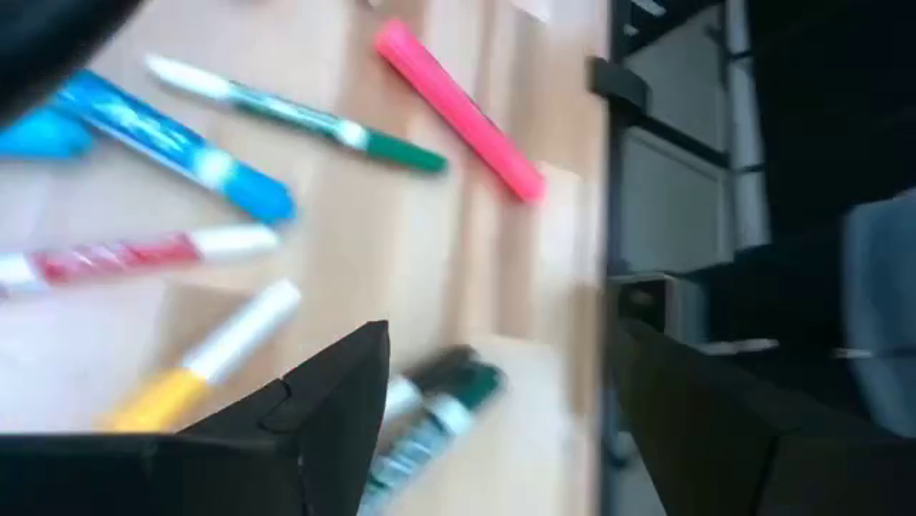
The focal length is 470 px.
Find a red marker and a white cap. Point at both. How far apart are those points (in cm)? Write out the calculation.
Red marker: pixel (398, 45), depth ≈ 23.7 cm
White cap: pixel (239, 241), depth ≈ 19.2 cm
Gap in the image plane ≈ 11.9 cm
Depth gap = 23.7 - 19.2 = 4.5 cm
Distance = sqrt(gap in the image plane^2 + depth gap^2) = sqrt(11.9^2 + 4.5^2) = 12.7 cm
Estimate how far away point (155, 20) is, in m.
0.196
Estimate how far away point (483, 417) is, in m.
0.241
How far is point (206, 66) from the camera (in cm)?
20.3
